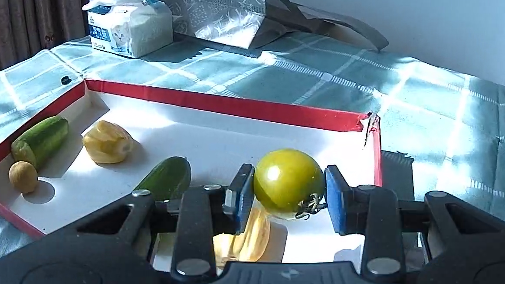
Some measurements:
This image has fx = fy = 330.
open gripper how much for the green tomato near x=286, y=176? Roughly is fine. approximately 3 centimeters
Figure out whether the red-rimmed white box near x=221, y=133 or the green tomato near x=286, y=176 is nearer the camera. the green tomato
